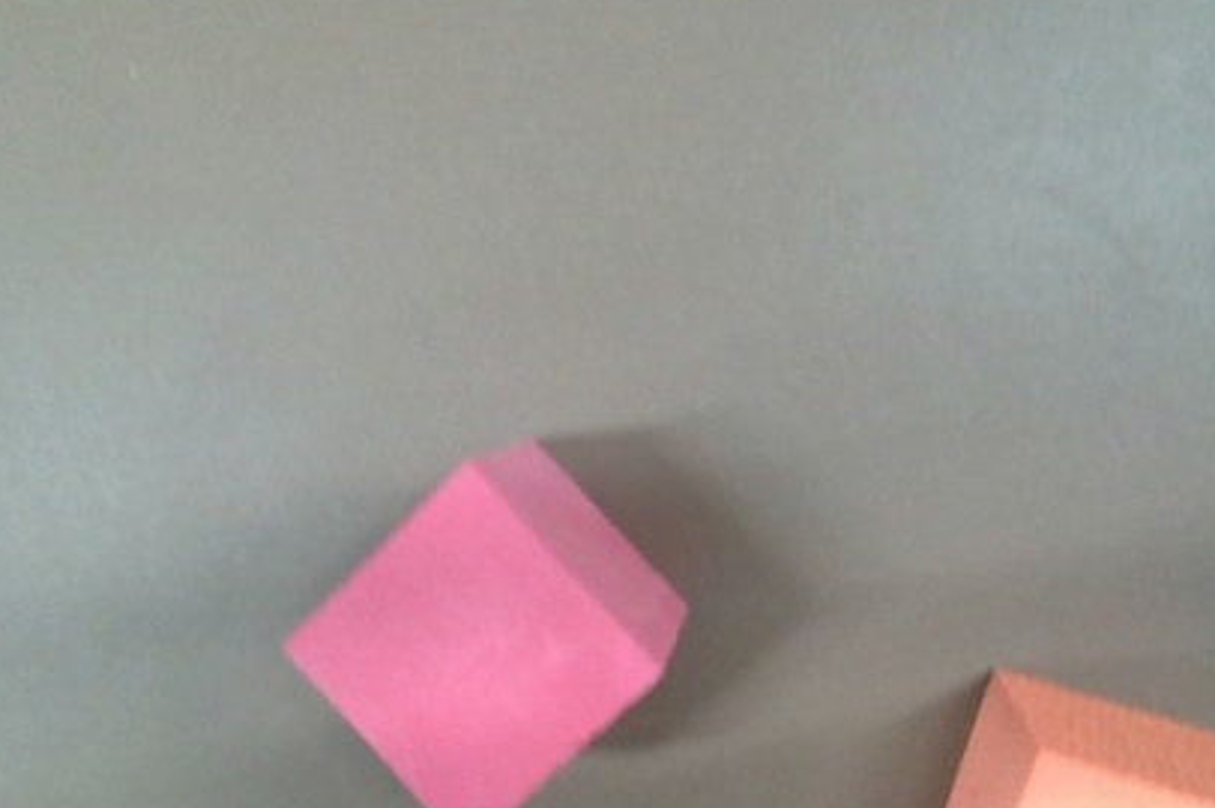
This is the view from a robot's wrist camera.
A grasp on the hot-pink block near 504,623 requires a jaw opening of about 7.5 cm.
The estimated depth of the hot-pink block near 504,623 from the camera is 23.9 cm.
